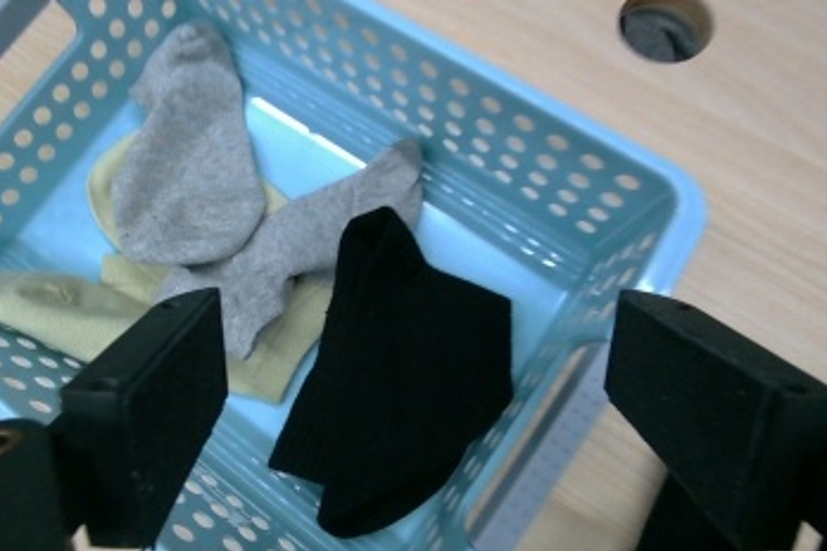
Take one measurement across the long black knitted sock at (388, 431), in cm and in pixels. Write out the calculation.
Actual span ≈ 12.5 cm
Edges: (355, 536), (441, 271)
Span in the image = √((441 - 355)² + (536 - 271)²) = 279 px
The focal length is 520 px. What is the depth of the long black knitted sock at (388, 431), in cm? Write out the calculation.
Depth = focal length × actual span / span in the image = 520 × 12.5 / 279 = 23.3 cm
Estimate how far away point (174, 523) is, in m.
0.185
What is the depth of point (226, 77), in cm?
28.1
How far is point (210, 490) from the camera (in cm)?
22.3
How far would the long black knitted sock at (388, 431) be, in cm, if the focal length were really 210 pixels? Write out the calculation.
Depth = focal length × actual span / span in the image = 210 × 12.5 / 279 = 9.4 cm
